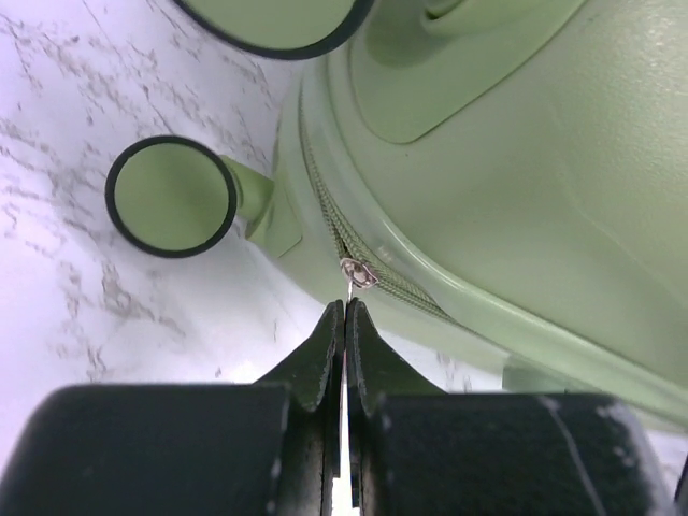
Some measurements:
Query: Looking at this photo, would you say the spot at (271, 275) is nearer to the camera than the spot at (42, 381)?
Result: no
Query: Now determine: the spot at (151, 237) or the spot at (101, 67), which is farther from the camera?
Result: the spot at (101, 67)
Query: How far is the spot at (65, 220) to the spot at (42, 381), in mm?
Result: 76 mm
